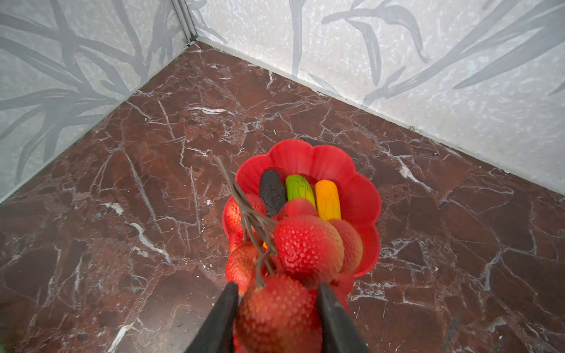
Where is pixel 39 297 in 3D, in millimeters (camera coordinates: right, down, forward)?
(-400, 191, 337)

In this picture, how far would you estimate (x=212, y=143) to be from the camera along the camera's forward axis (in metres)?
0.451

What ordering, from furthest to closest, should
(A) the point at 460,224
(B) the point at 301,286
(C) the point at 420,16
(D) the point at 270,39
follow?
1. (D) the point at 270,39
2. (A) the point at 460,224
3. (C) the point at 420,16
4. (B) the point at 301,286

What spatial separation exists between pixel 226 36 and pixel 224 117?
11.21 inches

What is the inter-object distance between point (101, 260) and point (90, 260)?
21 mm

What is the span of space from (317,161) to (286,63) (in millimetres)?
311

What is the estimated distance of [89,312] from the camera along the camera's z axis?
1.062ft

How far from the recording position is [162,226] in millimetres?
377

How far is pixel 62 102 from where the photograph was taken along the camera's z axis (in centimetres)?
49.2

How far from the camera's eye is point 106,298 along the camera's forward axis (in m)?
0.331

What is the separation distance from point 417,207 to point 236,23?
60.2 centimetres

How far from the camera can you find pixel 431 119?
1.403 ft

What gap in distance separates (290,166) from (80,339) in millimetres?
427

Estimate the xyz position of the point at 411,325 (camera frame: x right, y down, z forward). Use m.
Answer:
(0.201, 0.205, 0.294)

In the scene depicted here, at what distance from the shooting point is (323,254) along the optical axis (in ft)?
0.325

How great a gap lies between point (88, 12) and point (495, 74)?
82.2cm

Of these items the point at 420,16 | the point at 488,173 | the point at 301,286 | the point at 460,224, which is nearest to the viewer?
the point at 301,286

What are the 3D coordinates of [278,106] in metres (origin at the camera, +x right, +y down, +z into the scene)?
(0.008, -0.162, 0.487)

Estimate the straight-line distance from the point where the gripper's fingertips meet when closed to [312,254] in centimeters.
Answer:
2.5

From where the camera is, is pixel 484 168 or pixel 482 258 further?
pixel 484 168

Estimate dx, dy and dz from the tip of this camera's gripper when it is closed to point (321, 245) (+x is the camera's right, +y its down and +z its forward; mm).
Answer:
(24, -18, 6)

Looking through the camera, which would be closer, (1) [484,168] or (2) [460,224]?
(2) [460,224]

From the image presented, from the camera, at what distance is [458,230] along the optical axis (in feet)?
1.134

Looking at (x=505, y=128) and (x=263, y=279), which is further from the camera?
(x=505, y=128)

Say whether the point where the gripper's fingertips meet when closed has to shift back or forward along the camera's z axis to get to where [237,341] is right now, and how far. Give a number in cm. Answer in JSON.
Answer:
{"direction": "back", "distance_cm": 3.3}

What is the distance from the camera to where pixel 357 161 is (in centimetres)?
41.1

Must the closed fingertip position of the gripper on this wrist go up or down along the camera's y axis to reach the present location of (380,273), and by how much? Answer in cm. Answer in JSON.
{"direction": "down", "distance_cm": 9.7}
